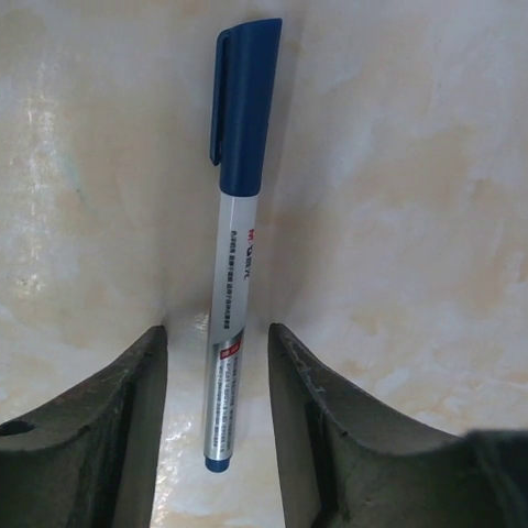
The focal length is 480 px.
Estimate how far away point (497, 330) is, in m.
0.16
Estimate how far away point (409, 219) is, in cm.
14.1
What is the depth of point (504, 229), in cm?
14.5
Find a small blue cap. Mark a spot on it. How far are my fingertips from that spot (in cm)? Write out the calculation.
Where the fingertips would meet: pixel (217, 333), depth ~ 14.9 cm
Small blue cap: pixel (248, 43), depth ~ 10.8 cm
Ahead = object depth - fingertip depth = 10.8 - 14.9 = -4.1 cm
Right of the fingertips ~ 0.8 cm
Down from the fingertips ~ -7.1 cm
Total distance = sqrt(ahead**2 + right**2 + down**2) = sqrt((-4.1)**2 + 0.8**2 + (-7.1)**2) = 8.2 cm
